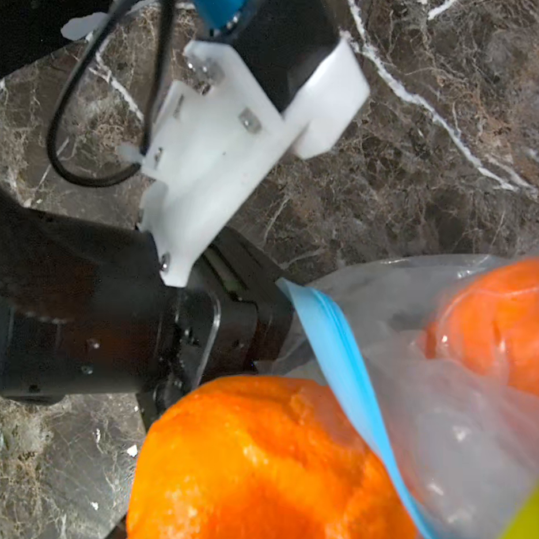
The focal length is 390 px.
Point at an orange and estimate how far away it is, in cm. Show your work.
Location: (272, 534)
Opposite edges: (129, 509), (403, 509)
Span in the image = 403 - 129 = 274 px
True span ≈ 5.9 cm
Distance from the camera = focal length × true span / span in the image = 390 × 5.9 / 274 = 8.4 cm
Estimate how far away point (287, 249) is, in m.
0.261
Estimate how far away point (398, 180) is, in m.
0.262
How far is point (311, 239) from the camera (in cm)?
26.0
